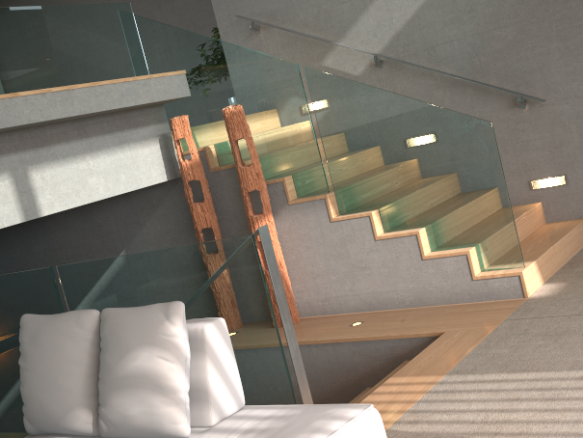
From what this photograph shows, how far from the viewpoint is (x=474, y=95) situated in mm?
6606

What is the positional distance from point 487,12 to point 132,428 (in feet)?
14.6

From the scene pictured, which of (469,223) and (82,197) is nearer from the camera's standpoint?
(469,223)

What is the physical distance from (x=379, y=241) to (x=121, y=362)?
2.81 meters

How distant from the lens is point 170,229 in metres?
6.86

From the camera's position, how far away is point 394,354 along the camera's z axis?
5240 millimetres

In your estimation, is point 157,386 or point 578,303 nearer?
point 157,386

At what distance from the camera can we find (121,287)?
4259 mm

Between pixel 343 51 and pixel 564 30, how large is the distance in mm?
1908

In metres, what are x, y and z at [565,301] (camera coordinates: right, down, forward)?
(1.62, 0.49, 4.95)

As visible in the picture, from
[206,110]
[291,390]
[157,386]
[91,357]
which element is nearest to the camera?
[157,386]

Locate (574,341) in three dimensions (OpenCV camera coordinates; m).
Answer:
(1.43, 0.62, 4.23)

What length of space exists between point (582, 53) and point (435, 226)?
1.78 metres

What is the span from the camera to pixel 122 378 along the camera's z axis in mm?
3252

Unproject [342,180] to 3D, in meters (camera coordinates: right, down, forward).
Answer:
(0.36, -0.27, 5.92)

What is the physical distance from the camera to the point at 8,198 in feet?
17.8

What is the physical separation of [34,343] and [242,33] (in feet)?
15.5

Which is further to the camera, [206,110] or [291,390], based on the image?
[206,110]

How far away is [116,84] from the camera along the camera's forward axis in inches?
230

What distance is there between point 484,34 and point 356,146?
60.7 inches

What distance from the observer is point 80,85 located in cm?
559

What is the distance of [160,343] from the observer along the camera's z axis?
3.18 metres

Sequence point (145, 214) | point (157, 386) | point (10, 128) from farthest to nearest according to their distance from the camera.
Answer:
1. point (145, 214)
2. point (10, 128)
3. point (157, 386)
